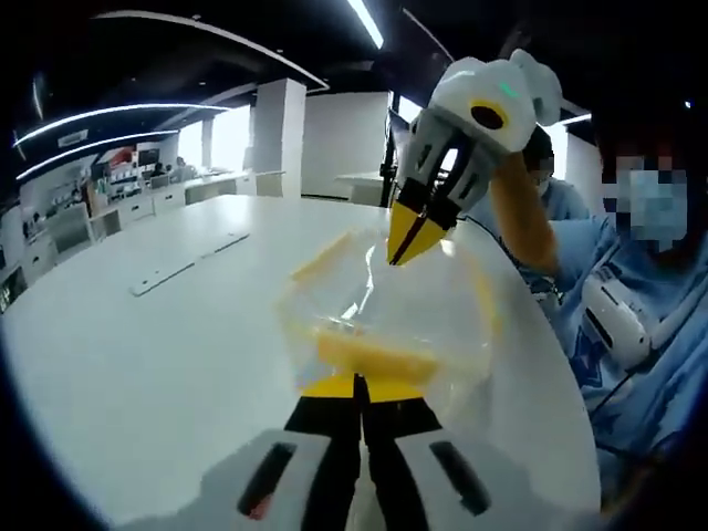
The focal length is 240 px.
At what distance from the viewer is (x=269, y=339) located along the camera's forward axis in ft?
0.675

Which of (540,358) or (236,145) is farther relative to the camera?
(236,145)

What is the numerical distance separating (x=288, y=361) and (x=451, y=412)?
0.465 feet

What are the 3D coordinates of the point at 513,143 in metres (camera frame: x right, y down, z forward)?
(0.106, -0.083, 0.119)

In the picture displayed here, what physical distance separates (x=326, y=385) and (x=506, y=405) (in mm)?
158

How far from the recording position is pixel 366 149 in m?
4.464

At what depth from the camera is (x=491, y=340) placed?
0.712ft

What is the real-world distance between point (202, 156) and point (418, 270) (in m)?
6.828

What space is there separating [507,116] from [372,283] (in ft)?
0.848

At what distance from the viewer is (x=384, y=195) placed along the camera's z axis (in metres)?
1.036

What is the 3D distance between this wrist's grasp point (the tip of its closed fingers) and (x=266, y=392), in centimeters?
9.0

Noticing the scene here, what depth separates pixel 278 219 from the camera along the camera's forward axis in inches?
23.58

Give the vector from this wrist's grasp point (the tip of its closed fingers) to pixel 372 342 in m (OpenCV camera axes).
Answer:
(0.014, 0.023, 0.088)

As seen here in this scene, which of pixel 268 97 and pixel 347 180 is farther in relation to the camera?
pixel 268 97

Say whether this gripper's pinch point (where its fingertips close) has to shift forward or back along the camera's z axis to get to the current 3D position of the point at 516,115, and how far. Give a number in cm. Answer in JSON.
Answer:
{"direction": "back", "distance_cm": 2.7}

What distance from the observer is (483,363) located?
0.187 metres

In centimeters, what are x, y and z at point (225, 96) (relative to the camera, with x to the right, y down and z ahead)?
(-310.5, -383.7, 362.6)

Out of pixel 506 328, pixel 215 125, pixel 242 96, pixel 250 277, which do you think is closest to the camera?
pixel 506 328

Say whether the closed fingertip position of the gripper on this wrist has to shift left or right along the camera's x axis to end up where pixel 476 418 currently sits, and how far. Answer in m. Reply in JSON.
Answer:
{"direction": "right", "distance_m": 0.091}

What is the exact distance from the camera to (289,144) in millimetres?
3882

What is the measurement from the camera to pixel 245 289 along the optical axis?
28.0cm

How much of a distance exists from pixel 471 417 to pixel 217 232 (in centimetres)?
58.3

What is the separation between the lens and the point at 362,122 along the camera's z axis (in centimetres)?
427.0

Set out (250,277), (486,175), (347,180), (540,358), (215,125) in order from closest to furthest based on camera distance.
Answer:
(486,175) < (540,358) < (250,277) < (347,180) < (215,125)

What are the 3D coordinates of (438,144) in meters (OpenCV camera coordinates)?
(0.061, -0.094, 0.158)

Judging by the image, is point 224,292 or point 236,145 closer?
point 224,292

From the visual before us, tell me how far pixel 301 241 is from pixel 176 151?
7317 mm
